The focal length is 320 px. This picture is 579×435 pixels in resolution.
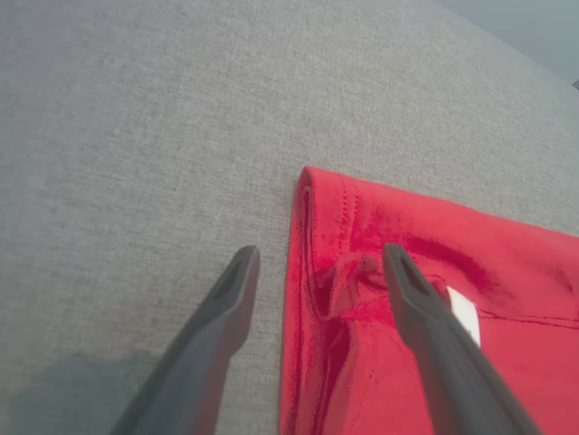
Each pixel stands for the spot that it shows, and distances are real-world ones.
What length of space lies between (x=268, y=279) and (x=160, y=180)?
0.189ft

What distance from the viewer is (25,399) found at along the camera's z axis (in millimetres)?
96

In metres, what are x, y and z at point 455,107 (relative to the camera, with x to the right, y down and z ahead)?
(0.116, -0.078, 0.213)

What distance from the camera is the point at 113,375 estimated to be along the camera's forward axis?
4.09 inches

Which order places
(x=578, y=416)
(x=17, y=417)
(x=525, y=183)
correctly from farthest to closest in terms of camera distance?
(x=525, y=183) > (x=578, y=416) > (x=17, y=417)

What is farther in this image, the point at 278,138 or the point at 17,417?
the point at 278,138

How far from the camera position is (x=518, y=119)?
9.32 inches

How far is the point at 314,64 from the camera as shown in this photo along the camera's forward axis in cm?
18.5

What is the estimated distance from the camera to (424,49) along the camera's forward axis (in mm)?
234

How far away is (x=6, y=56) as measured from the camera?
0.14 meters

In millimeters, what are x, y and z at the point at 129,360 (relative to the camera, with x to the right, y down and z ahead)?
(-52, 47, 106)

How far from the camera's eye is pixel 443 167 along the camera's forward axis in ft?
0.60

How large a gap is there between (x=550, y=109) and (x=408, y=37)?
6.38 inches

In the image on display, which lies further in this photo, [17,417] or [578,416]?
[578,416]

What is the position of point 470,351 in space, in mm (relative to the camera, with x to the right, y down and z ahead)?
(38, 29, 62)

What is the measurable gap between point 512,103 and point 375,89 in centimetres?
14.6

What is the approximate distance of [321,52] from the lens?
0.19m

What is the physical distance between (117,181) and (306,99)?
100 mm

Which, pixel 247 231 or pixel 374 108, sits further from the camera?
pixel 374 108

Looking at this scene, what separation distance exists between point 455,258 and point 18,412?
0.17 metres

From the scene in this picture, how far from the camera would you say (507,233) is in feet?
0.50

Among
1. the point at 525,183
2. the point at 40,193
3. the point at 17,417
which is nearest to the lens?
the point at 17,417

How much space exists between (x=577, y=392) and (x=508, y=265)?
0.274ft
